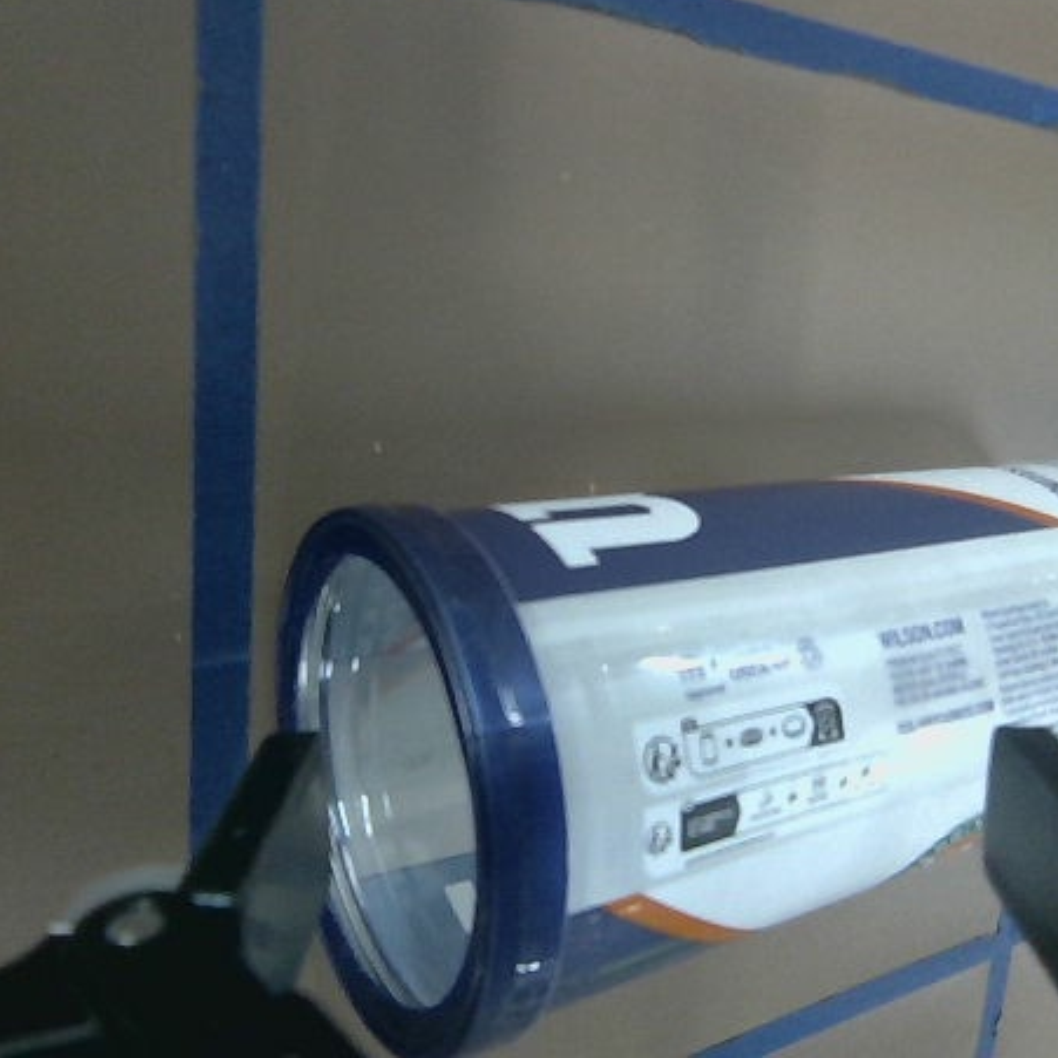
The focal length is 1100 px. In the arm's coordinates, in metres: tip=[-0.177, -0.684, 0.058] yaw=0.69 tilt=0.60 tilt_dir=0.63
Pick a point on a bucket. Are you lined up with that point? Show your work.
Bucket: at (815, 707)
Where the gripper would land if it went straight down: (653, 757)
Offset right in the picture ≈ 0.016 m
Offset up in the picture ≈ 0.010 m
Picture right, in the arm's axes = (cos(yaw), sin(yaw)) = (cos(0.69), sin(0.69)) = (0.771, 0.637)
Picture up, in the arm's axes = (-sin(yaw), cos(yaw)) = (-0.637, 0.771)
Move = offset right × picture right + offset up × picture up = 0.016 × (0.771, 0.637) + 0.010 × (-0.637, 0.771) = (0.006, 0.018) m
New position = tip + move = (-0.177, -0.684) + (0.006, 0.018) = (-0.171, -0.666) m
Length of the move = √(0.006² + 0.018²) = 0.019 m
Lined up (within 0.02 m)? 0.019 < 0.02, so yes
